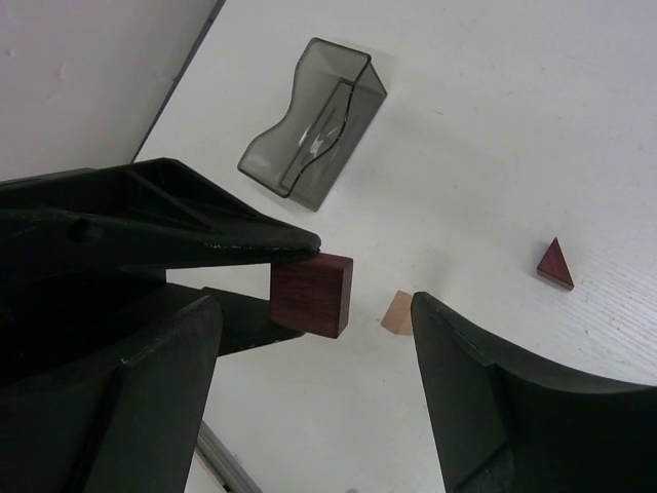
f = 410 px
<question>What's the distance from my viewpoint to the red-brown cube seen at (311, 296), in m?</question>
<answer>0.156 m</answer>
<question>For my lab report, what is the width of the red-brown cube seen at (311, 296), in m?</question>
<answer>0.032 m</answer>
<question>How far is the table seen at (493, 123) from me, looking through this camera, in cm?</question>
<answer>38.0 cm</answer>
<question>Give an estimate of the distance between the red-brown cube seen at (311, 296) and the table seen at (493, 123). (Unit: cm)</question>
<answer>30.7 cm</answer>
